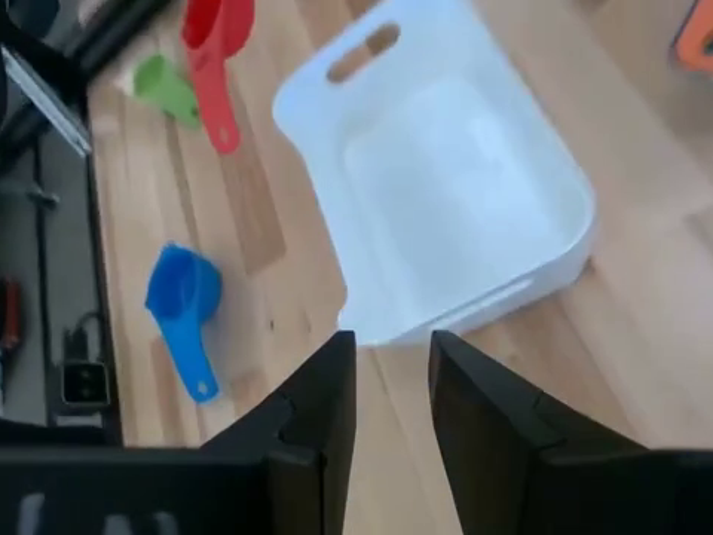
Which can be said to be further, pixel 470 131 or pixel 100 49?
pixel 100 49

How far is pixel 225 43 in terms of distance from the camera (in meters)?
0.32

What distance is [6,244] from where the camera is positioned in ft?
7.78

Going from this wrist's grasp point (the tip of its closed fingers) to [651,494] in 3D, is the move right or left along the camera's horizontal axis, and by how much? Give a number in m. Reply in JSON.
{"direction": "right", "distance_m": 0.017}

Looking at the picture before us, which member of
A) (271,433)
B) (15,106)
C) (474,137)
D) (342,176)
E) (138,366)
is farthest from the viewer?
(15,106)

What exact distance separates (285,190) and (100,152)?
0.32 m

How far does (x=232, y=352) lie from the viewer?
1.270ft

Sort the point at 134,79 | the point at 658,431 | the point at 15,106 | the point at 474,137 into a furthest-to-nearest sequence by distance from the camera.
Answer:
the point at 15,106 > the point at 134,79 > the point at 474,137 > the point at 658,431

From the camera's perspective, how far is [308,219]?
0.39m

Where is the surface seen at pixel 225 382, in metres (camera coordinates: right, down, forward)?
(-0.105, 0.092, 0.381)

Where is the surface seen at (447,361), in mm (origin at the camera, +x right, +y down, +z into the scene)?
(17, 17, 89)

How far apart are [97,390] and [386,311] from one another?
0.30 meters

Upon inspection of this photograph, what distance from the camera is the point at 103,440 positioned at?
0.44 meters

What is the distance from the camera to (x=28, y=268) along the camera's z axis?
2202 mm

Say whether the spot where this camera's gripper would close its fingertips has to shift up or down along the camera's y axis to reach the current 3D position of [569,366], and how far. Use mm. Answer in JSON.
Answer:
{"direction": "down", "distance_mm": 34}

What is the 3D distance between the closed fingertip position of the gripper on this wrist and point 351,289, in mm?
192

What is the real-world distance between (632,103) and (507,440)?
279 mm

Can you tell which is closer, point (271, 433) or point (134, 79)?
point (271, 433)

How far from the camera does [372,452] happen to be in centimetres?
30.4

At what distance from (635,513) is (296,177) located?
38.1cm

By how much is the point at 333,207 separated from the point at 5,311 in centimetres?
234.5

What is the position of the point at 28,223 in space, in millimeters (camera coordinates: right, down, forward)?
(-1610, -216, 2305)

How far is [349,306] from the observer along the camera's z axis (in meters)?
0.29

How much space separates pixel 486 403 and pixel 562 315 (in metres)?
0.22

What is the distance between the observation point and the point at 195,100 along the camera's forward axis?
1.598ft

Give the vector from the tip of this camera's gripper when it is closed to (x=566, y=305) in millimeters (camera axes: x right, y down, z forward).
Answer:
(109, 2, 160)
